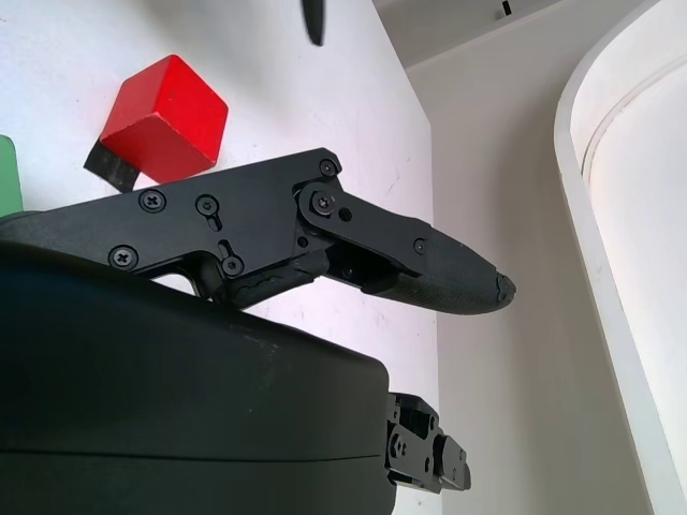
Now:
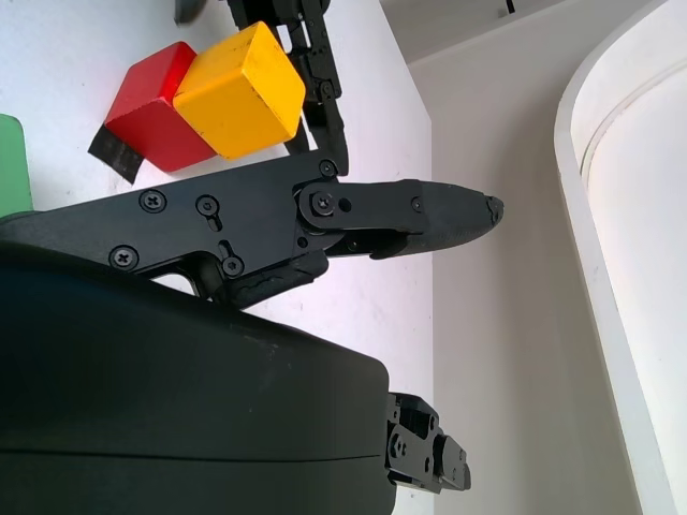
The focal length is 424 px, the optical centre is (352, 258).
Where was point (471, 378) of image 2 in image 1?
[477, 381]
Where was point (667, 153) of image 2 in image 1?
[668, 150]
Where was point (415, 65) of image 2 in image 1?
[413, 70]
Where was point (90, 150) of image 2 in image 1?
[86, 166]
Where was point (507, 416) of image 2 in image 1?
[514, 419]
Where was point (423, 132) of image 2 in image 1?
[422, 136]
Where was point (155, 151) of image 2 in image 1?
[151, 165]
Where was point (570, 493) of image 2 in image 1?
[580, 496]
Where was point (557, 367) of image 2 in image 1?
[564, 368]
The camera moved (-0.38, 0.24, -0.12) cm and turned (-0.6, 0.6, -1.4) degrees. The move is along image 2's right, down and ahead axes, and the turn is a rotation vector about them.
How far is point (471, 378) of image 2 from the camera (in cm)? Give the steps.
In image 1: (477, 381)
Lens distortion: small
Corrected for the turn = (477, 381) rotated by (0.6, -0.6, 1.4) degrees = (469, 379)
Disparity in x = 469 − 471 = -2 px, too small to triangulate
Depth ≈ 82.7 cm
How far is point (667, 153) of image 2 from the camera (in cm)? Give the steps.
In image 1: (668, 150)
Lens distortion: small
Corrected for the turn = (668, 150) rotated by (0.6, -0.6, 1.4) degrees = (665, 154)
Disparity in x = 665 − 667 = -2 px, too small to triangulate
Depth ≈ 83.8 cm
